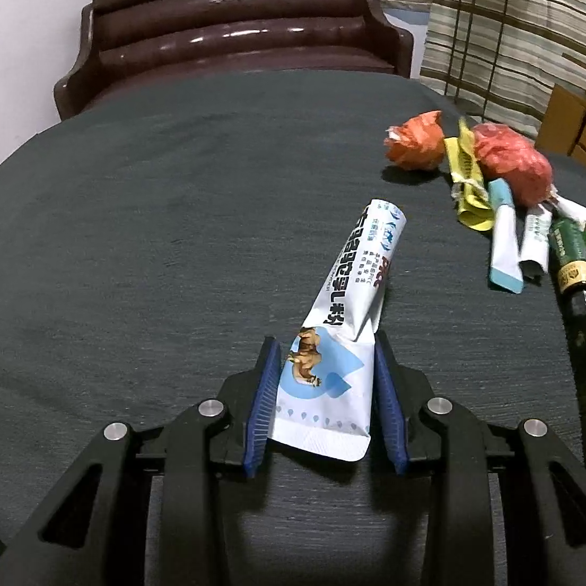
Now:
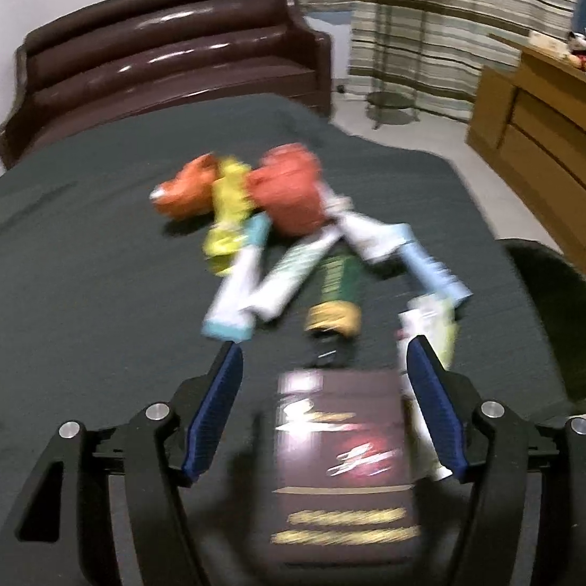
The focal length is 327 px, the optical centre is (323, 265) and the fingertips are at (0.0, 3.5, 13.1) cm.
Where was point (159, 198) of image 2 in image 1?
[399, 141]
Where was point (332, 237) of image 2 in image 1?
[549, 214]
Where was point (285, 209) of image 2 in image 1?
[529, 179]
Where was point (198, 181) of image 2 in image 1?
[436, 134]
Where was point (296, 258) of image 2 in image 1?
[537, 225]
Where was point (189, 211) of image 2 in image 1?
[422, 162]
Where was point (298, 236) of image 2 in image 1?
[527, 207]
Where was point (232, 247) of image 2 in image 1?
[484, 204]
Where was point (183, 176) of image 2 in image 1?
[422, 125]
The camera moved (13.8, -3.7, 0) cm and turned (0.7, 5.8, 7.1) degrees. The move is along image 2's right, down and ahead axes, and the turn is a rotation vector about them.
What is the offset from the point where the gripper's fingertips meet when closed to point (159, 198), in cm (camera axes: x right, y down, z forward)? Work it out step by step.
Same point in image 1: (399, 141)
Lens distortion: too large to triangulate
Depth by eye ≈ 21.0 cm
Right of the camera ≈ -11.8 cm
Down from the camera ≈ -4.9 cm
Offset = (right, down, depth) - fingertips = (-11.8, -4.9, 21.0) - (0.0, 3.5, 13.1) = (-11.8, -8.4, 7.9) cm
Between the fingers? no
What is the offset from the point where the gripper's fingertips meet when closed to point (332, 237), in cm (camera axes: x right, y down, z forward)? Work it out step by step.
Same point in image 1: (549, 214)
Lens distortion: too large to triangulate
Depth by eye ≈ 21.1 cm
Right of the camera = (x - centre x) · depth / focal length = (332 - 323) · 21.1 / 327 = 0.6 cm
Down from the camera = (y - centre y) · depth / focal length = (237 - 265) · 21.1 / 327 = -1.8 cm
Offset = (right, down, depth) - fingertips = (0.6, -1.8, 21.1) - (0.0, 3.5, 13.1) = (0.6, -5.3, 8.0) cm
Between the fingers? no
